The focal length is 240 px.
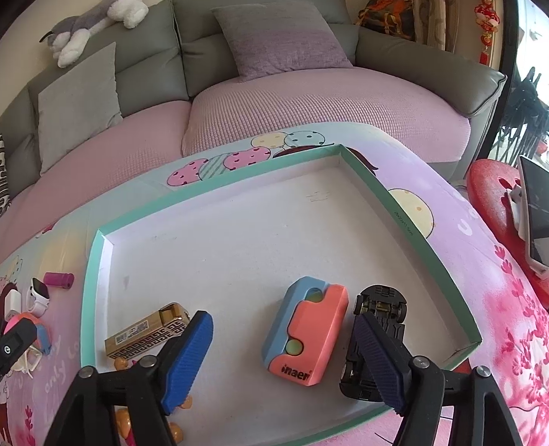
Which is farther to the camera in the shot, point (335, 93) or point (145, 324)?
point (335, 93)

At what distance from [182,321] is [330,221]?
0.498 feet

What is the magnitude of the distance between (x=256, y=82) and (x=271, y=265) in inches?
23.74

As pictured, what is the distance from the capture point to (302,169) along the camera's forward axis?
251mm

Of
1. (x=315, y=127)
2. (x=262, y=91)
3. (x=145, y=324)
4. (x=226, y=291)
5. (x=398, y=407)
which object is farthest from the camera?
(x=262, y=91)

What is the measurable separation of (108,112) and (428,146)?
98.2 cm

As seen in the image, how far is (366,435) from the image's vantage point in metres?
0.095

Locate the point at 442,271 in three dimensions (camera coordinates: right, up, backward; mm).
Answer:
(122, -32, -137)

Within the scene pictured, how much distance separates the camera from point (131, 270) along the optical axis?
8.07 inches

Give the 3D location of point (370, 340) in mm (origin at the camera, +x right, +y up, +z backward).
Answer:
(41, -49, -85)

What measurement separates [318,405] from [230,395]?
60mm

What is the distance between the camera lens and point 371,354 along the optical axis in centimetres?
8.0

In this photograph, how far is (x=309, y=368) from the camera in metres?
0.117

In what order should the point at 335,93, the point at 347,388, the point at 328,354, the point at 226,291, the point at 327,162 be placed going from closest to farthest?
the point at 347,388, the point at 328,354, the point at 226,291, the point at 327,162, the point at 335,93

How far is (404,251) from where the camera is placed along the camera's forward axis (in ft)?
0.575

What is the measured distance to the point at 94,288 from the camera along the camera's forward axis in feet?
0.580

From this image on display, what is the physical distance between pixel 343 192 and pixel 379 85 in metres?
0.514

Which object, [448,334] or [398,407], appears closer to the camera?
[398,407]

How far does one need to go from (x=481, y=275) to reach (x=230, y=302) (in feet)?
0.736

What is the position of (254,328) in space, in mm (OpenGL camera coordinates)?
(-15, -75, -157)

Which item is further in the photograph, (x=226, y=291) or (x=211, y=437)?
(x=226, y=291)

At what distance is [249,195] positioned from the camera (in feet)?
0.809

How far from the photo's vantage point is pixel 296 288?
0.503 ft
